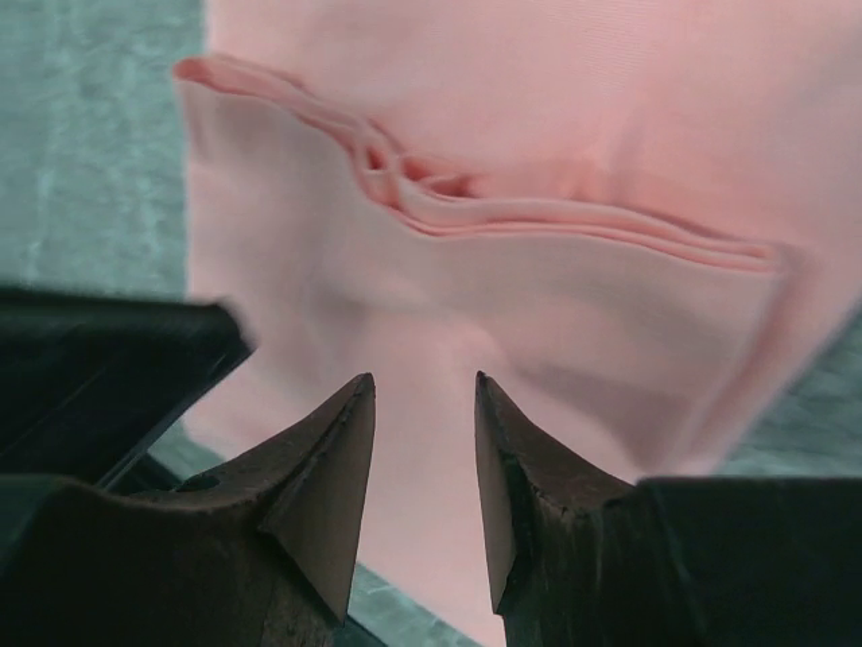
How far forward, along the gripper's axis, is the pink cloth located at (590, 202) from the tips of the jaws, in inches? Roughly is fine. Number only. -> 2
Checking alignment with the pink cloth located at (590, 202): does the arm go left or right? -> right
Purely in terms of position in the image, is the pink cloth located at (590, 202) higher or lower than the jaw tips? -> higher
